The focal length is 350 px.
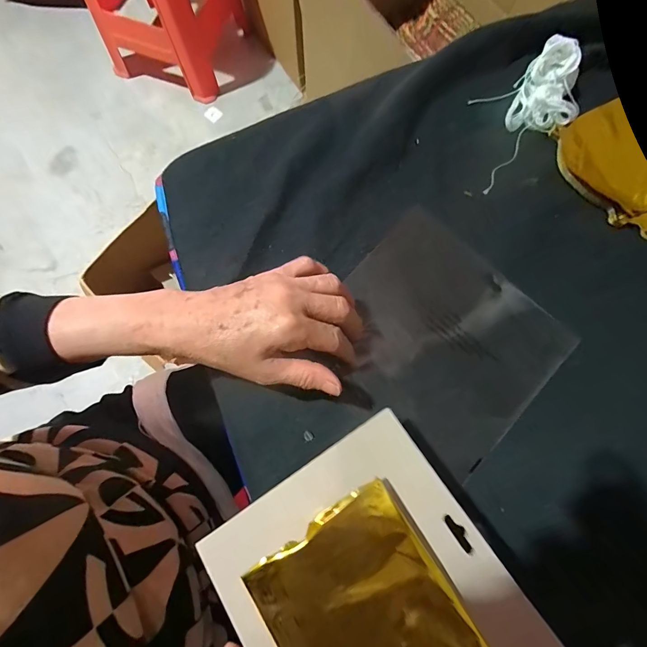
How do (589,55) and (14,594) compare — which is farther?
(589,55)

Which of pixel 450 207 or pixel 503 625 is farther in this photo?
pixel 450 207

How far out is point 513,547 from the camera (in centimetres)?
29.0

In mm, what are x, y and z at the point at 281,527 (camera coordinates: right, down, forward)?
(-29, 141, 243)

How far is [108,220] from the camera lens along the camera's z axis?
3.648 feet

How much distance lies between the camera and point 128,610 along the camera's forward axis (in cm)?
21.4

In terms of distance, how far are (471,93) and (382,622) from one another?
0.467m

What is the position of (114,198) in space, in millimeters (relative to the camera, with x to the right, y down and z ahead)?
(-647, -388, 1096)

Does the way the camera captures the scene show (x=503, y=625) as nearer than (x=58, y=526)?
No

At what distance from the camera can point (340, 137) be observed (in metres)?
0.369

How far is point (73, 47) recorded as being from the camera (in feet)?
4.243

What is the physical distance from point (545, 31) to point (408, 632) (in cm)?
53.3

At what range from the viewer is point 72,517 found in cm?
20.7

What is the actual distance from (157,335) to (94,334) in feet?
0.164

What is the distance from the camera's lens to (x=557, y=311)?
335mm

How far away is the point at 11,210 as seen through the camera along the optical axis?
3.563 ft

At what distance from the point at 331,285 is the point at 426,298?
0.104 metres

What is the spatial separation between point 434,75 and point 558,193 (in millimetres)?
178

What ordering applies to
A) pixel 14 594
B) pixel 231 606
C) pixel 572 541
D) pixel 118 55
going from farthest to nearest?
pixel 118 55, pixel 572 541, pixel 231 606, pixel 14 594

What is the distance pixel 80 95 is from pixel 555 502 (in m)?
1.756

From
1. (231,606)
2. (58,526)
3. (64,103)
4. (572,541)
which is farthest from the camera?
(64,103)

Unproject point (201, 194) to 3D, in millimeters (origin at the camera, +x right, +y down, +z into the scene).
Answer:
(-125, -132, 362)

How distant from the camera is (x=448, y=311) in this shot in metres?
0.335
